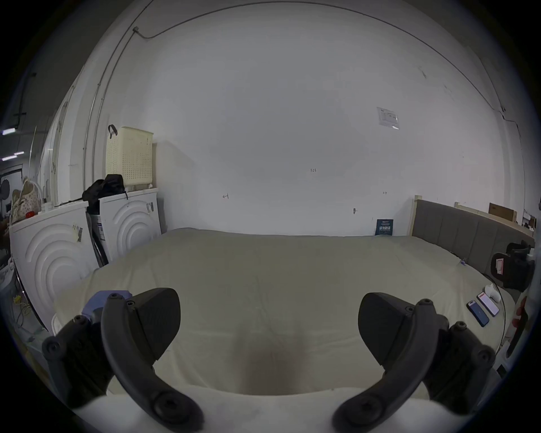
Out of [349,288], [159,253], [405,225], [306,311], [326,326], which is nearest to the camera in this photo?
[326,326]

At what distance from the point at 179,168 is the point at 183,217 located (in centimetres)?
41.7

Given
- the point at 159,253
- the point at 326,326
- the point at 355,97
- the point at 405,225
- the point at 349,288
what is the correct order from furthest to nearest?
the point at 405,225
the point at 355,97
the point at 159,253
the point at 349,288
the point at 326,326

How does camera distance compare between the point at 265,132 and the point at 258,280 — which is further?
the point at 265,132

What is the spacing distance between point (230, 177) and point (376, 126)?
1.217 m

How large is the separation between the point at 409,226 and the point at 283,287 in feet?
4.361

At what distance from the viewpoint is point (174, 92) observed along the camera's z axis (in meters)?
0.981

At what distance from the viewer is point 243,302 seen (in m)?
0.451

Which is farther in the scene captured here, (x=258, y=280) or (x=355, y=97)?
(x=355, y=97)

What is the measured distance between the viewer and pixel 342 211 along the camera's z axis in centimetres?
111.6

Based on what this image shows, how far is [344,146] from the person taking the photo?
1.011 metres

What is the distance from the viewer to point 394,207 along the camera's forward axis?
106.7cm

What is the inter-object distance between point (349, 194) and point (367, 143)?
43.9 centimetres

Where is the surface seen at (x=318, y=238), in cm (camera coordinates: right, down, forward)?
(32.2, 14.2, 105.2)

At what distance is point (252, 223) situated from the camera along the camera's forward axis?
1187 millimetres

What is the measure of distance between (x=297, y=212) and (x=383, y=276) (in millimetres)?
723

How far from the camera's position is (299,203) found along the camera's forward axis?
1.128 m

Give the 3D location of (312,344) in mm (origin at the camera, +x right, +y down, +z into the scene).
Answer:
(100, 306, 295)

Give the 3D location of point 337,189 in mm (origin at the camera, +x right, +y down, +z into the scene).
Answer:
(484, -200, 1085)

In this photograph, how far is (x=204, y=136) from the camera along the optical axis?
1.070 metres

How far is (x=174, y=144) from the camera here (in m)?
1.102

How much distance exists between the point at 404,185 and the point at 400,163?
191 mm
